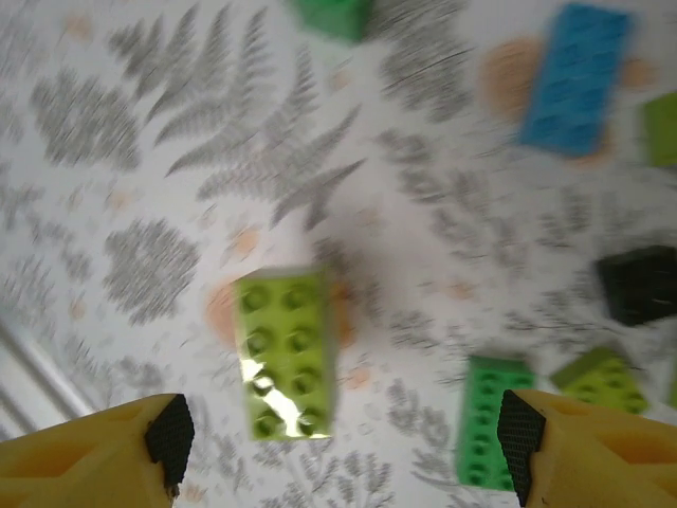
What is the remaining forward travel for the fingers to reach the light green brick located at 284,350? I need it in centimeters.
around 5.3 centimeters

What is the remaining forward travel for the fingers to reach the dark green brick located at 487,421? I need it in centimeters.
around 8.1 centimeters

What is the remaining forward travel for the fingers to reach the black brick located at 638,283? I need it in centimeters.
around 9.8 centimeters

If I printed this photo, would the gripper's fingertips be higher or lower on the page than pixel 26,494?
higher

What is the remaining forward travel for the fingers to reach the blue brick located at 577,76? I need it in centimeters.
around 13.3 centimeters

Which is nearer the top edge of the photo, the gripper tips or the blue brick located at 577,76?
the blue brick located at 577,76

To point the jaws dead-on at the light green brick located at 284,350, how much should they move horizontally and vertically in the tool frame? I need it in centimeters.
2.2 centimeters to the left; 2.5 centimeters down

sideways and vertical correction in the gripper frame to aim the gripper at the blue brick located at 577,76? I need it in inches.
4.2 inches to the right; 2.6 inches up

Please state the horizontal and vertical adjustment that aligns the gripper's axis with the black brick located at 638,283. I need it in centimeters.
13.9 centimeters to the right; 2.2 centimeters down

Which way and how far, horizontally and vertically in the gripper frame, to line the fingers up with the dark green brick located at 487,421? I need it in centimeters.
7.3 centimeters to the right; 9.2 centimeters down

